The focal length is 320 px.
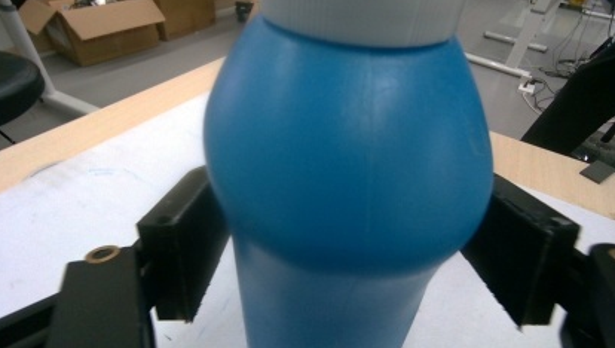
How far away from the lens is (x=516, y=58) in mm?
2356

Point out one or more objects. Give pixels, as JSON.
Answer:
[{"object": "upright blue bottle", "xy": [348, 156]}]

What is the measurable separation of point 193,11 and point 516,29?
308.0 centimetres

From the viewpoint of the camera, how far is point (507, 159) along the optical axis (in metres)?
0.36

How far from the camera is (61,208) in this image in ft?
0.79

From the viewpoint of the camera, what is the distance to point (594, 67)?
94.8cm

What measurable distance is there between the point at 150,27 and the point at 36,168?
7.091 feet

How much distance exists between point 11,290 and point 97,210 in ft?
0.22

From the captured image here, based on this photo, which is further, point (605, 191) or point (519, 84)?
point (519, 84)

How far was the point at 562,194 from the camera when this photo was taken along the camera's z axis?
12.86 inches

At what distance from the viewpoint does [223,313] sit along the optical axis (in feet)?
0.62

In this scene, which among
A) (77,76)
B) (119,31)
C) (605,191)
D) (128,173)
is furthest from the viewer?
(119,31)

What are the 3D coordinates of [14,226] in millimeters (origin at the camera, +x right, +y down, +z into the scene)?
(-206, 37, 224)

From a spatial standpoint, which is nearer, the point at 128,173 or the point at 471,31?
the point at 128,173

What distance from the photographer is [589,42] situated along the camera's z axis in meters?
2.97

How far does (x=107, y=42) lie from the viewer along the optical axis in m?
1.90

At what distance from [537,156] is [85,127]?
1.691ft

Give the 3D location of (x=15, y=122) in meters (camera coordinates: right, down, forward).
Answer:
(-1.303, -0.229, 1.424)
